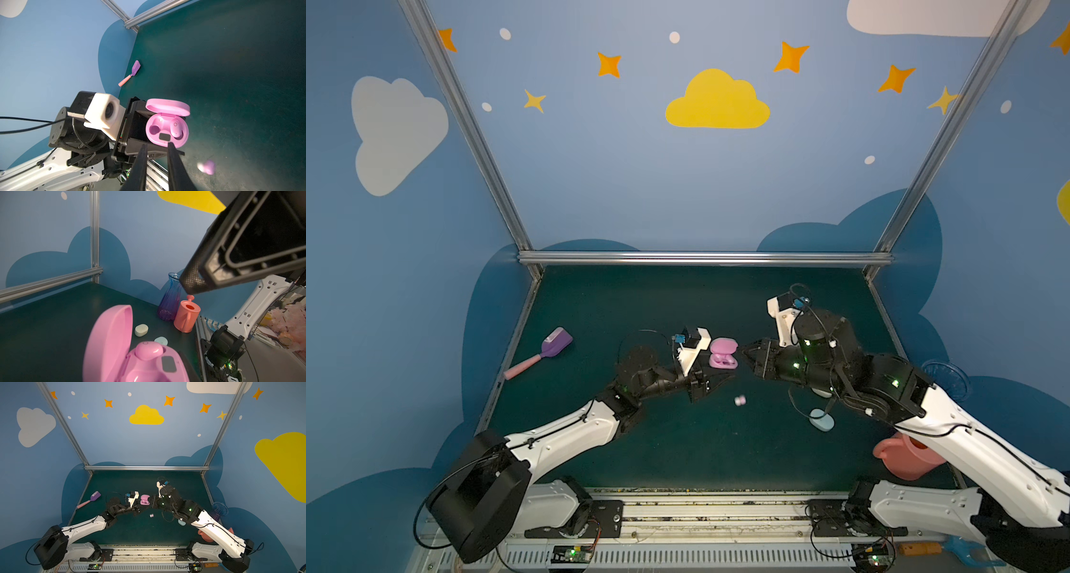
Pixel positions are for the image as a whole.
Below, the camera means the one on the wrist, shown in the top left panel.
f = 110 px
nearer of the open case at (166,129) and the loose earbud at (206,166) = open case
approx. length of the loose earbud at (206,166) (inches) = 1.9
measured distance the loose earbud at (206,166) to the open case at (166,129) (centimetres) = 29.2
